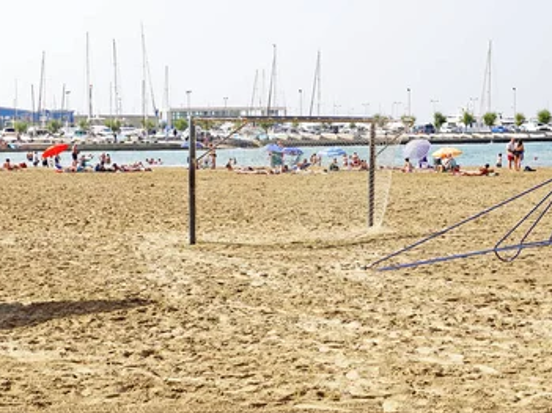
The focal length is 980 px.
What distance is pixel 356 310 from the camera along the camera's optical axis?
970 centimetres

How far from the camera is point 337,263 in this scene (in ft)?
43.1

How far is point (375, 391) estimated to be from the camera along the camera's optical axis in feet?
22.0

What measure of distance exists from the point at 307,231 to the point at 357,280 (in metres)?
5.45

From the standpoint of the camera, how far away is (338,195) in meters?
21.6

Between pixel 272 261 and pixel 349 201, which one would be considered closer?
pixel 272 261

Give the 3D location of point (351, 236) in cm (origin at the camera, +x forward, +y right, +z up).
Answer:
(1633, 124, -49)

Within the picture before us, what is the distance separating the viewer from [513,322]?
9107 mm

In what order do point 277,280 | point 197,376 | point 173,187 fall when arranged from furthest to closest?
point 173,187 > point 277,280 > point 197,376

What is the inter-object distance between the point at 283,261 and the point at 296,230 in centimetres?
406

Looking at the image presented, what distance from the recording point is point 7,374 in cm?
705

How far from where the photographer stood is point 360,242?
50.8ft

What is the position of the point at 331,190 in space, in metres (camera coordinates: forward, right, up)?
(22.59, 1.26, 0.36)

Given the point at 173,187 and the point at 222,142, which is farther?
the point at 173,187

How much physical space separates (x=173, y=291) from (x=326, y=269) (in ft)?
8.20

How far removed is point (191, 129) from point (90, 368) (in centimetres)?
931

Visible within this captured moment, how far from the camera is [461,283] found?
1132 cm

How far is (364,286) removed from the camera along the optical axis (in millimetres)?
11153

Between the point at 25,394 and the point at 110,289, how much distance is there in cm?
444

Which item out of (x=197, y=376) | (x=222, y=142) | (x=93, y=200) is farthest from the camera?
(x=93, y=200)

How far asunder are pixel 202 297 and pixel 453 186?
19.3 m

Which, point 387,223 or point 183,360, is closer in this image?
point 183,360

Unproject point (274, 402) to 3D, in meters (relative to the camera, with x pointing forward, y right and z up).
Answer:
(6.42, -0.01, -1.28)
